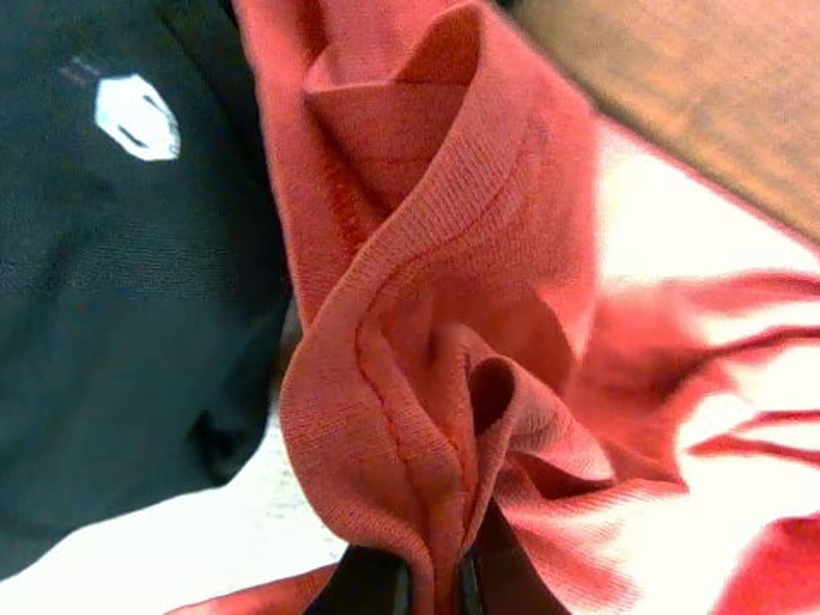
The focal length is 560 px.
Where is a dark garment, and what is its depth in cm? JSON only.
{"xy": [86, 284], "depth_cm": 14.3}
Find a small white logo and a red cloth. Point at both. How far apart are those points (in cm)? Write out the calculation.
Small white logo: pixel (135, 118), depth ≈ 13.8 cm
Red cloth: pixel (716, 404), depth ≈ 21.7 cm
Offset across the image ≈ 20.4 cm
Depth offset = 21.7 − 13.8 = 7.9 cm
Straight-line distance = √(offset across the image² + depth offset²) = √(20.4² + 7.9²) = 21.9 cm
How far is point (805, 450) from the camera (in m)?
0.236
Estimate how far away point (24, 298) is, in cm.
13.8
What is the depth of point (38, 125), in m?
0.134
